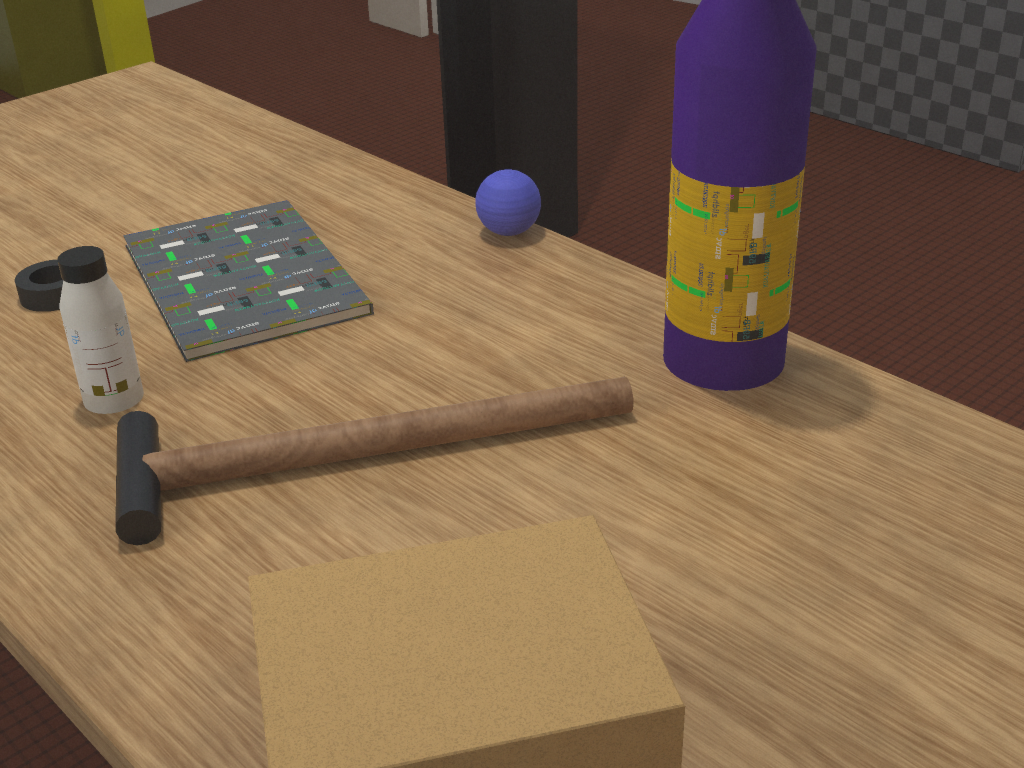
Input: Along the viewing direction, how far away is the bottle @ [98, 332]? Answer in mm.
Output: 868 mm.
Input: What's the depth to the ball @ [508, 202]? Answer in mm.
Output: 1082 mm.
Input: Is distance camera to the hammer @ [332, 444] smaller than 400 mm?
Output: No.
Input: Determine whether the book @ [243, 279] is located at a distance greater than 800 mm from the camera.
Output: Yes.
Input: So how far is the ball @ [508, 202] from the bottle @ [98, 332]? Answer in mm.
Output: 369 mm.
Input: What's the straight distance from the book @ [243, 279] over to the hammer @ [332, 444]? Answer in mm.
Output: 268 mm.
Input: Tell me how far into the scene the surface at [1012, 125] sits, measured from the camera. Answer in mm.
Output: 3025 mm.
